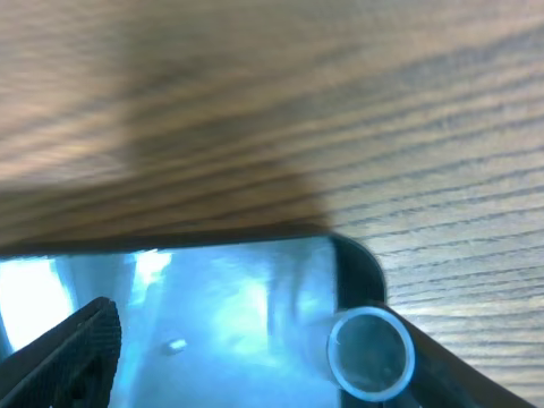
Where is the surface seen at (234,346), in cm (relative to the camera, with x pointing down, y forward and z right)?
(7.1, 18.3, -1.9)

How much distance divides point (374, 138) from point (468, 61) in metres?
0.05

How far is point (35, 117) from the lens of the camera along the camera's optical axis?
16.3cm

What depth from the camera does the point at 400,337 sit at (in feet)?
0.26

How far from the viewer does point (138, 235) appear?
0.564 feet

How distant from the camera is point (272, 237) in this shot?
172 millimetres

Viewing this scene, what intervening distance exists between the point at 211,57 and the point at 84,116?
2.52 inches

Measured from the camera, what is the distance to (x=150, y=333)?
18.0cm

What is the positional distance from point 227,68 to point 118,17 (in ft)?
0.17

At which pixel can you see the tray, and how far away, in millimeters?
(160, 306), 178 millimeters

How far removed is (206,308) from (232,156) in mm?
75

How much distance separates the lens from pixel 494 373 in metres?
0.19

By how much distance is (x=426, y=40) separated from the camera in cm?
16.4

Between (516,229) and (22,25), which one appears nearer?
(22,25)

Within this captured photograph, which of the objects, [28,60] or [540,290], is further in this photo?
[540,290]

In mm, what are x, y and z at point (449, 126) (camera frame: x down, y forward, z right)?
(-34, 170, 77)

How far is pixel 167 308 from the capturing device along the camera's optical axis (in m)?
0.18
